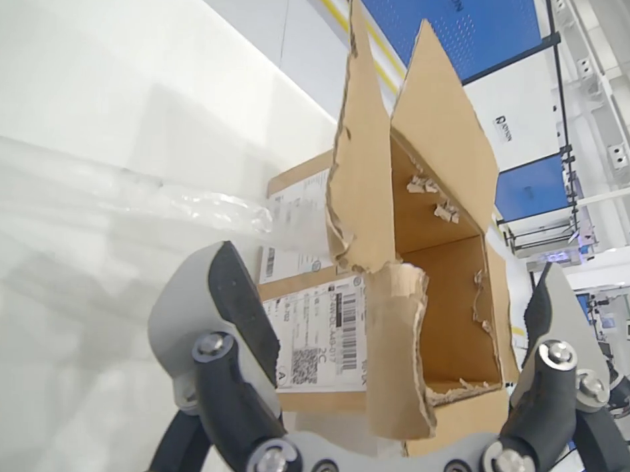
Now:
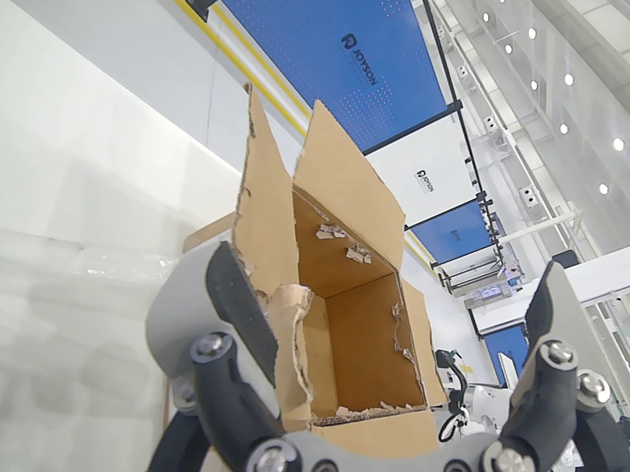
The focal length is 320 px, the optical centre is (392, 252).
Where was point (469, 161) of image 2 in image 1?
[557, 109]
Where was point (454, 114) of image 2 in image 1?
[549, 51]
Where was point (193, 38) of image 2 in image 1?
out of view
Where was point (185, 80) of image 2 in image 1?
[259, 5]
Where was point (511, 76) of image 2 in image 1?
[618, 12]
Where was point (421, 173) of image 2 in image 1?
[500, 120]
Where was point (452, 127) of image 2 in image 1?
[544, 67]
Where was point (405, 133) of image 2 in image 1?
[489, 72]
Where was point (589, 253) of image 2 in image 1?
out of view
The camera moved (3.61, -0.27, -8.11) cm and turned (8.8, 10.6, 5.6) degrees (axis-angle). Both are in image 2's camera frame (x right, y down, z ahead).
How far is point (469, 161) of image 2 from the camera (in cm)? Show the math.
Match in image 1: (557, 109)
Lens distortion: small
With the camera's turn undone = (557, 109) rotated by (-8.8, -10.6, -5.6) degrees = (471, 161)
Disparity in x = 471 - 469 = 2 px, too small to triangulate
Depth by eye ~ 316.6 cm
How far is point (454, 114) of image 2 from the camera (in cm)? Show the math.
Match in image 1: (549, 51)
Lens distortion: too large to triangulate
Depth by eye ~ 261.8 cm
